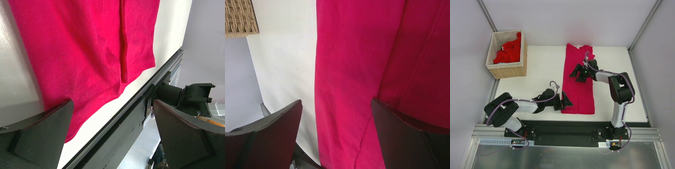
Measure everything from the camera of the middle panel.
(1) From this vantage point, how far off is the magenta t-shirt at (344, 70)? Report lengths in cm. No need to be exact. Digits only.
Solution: 17
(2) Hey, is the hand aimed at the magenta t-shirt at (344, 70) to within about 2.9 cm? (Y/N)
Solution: Y
